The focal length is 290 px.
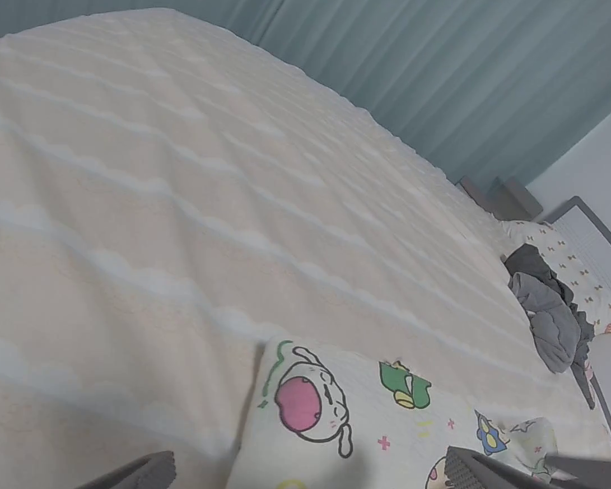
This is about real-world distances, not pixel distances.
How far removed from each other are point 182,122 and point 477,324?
465mm

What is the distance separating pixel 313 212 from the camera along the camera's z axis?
313mm

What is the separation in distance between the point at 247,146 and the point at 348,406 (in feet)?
0.992

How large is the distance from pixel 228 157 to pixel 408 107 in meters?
1.286

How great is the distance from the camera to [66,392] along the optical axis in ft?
0.305

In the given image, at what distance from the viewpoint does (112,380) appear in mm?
108

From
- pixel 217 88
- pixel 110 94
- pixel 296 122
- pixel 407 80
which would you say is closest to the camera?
pixel 110 94

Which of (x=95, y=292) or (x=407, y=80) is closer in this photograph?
(x=95, y=292)

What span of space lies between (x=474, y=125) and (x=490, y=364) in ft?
4.719

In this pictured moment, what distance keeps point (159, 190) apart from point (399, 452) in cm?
23.8

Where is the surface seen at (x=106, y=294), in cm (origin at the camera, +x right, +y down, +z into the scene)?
(-10.7, 2.2, 13.5)

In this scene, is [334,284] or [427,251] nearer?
[334,284]

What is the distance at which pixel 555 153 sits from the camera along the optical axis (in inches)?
57.29

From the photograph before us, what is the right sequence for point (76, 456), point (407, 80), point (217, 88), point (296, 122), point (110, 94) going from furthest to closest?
point (407, 80) > point (296, 122) > point (217, 88) > point (110, 94) > point (76, 456)

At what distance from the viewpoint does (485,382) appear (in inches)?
11.36

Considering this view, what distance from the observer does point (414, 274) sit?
1.170 ft

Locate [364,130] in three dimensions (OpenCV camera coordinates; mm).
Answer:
(162, -324, 810)

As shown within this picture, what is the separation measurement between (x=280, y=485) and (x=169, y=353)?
0.086 m

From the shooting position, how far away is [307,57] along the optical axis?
115.1 cm

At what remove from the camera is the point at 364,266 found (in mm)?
297

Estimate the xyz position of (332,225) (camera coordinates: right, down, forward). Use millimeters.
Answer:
(29, -21, 316)

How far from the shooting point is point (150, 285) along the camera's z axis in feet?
0.507

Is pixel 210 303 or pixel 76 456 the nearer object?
pixel 76 456
